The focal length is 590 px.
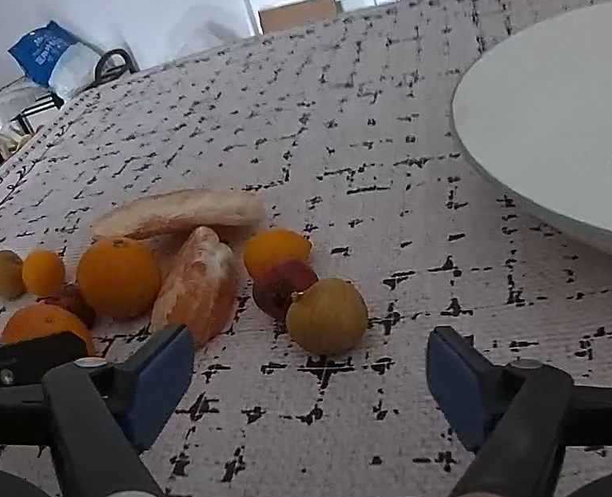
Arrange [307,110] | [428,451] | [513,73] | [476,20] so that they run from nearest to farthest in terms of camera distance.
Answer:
[428,451] → [513,73] → [307,110] → [476,20]

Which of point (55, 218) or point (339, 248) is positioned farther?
point (55, 218)

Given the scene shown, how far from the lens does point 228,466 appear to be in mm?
180

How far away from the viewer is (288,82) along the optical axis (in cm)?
40.8

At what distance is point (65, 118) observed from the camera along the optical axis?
549mm

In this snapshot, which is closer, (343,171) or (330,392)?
(330,392)

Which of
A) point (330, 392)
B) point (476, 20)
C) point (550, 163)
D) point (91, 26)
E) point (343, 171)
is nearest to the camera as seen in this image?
point (330, 392)

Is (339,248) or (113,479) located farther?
(339,248)

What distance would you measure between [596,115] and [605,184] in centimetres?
5.0

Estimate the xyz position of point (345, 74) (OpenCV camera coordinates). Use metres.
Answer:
(0.027, -0.116, 0.387)

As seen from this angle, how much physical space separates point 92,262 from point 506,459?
218mm

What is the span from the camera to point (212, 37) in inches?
65.84

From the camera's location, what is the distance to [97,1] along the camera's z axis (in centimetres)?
179.4

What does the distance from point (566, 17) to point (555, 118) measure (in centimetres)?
6.8

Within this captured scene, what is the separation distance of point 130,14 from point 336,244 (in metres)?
1.837

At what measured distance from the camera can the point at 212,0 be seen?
173.1cm

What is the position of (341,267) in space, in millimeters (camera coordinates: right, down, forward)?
(14, 8, 239)

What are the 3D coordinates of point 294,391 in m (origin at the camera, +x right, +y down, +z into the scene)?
(-0.004, 0.048, 0.198)

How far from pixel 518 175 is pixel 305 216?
0.102 meters

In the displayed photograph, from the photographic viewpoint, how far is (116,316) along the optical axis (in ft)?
0.835

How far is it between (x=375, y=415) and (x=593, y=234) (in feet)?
0.279

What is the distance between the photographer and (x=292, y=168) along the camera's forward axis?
309 mm

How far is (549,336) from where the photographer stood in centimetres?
17.8
